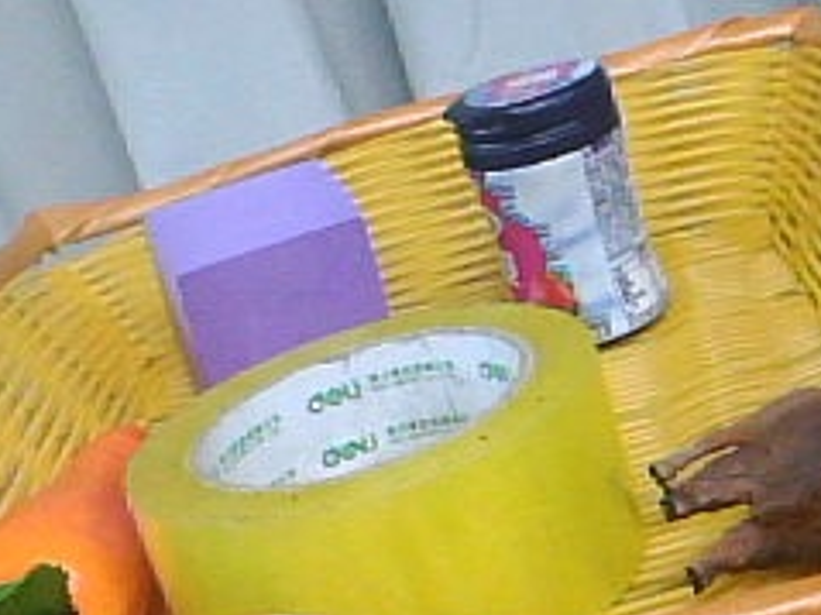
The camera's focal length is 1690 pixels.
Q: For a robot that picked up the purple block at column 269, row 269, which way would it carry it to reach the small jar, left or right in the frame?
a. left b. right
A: b. right
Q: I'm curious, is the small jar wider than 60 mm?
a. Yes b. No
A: b. No
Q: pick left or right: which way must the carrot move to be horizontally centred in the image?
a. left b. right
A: b. right
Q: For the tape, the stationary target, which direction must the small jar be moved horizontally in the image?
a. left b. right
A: a. left
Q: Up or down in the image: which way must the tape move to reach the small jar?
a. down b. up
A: b. up
